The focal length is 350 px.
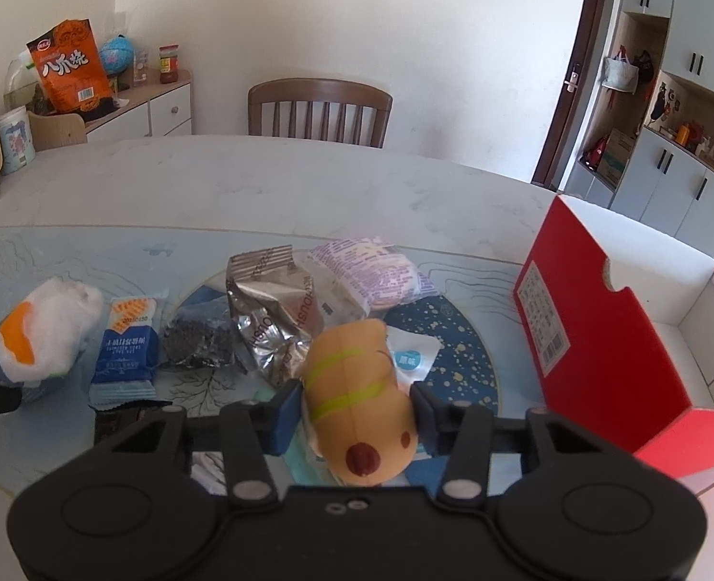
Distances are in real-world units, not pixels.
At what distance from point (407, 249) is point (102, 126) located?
74.1 centimetres

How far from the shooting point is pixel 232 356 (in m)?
0.200

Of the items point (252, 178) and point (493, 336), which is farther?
point (252, 178)

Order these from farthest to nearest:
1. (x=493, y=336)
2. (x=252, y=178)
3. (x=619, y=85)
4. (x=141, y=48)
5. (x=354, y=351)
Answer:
(x=619, y=85) → (x=141, y=48) → (x=252, y=178) → (x=493, y=336) → (x=354, y=351)

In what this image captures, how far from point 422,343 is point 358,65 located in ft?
3.557

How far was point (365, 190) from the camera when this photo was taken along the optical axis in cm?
44.0

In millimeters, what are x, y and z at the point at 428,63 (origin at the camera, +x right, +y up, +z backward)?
(231, 747, -984)

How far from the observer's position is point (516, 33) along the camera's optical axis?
0.874m

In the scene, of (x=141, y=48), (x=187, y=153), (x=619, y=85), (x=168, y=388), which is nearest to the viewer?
(x=168, y=388)

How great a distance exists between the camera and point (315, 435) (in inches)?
4.73

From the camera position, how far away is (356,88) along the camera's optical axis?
0.992 meters

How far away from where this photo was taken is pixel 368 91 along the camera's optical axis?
99.9cm

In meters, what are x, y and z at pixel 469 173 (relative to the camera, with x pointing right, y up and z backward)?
(0.186, 0.195, -0.552)

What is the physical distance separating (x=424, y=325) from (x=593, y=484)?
0.226 metres

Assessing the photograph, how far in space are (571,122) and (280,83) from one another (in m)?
2.656

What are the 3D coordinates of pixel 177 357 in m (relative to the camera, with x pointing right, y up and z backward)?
(-0.106, -0.038, -0.189)

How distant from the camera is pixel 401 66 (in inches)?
39.17

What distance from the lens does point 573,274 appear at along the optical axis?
0.223 metres

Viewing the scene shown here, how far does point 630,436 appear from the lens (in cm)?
13.3

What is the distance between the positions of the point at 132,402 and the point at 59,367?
4.9 cm

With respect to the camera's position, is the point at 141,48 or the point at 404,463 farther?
the point at 141,48

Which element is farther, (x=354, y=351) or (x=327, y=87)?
(x=327, y=87)

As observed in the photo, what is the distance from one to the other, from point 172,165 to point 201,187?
10.5 centimetres
